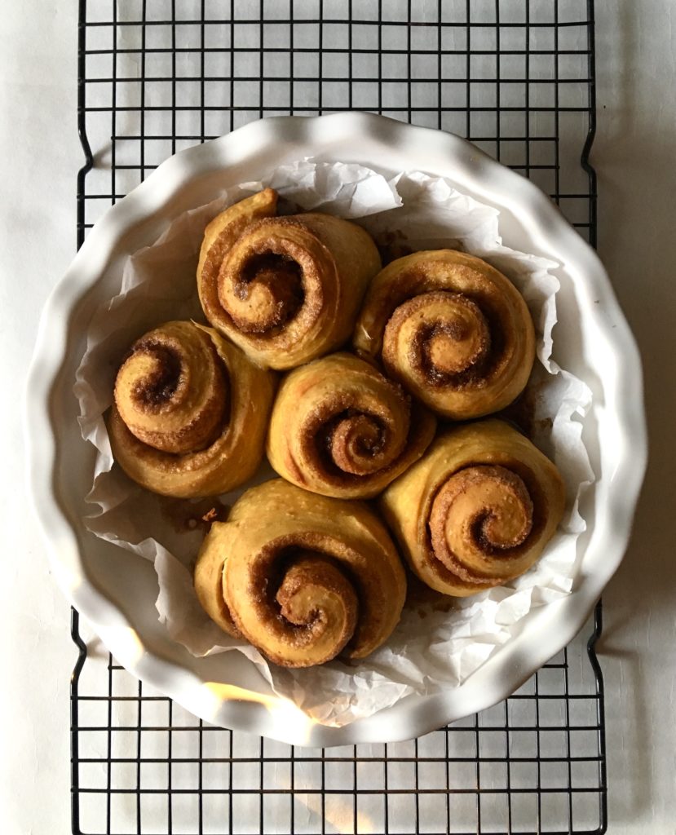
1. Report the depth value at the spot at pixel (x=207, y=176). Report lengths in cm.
Roughly 53.9 centimetres.
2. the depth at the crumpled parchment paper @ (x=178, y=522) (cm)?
Roughly 58.6 centimetres.
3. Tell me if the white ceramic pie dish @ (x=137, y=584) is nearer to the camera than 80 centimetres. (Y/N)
Y.
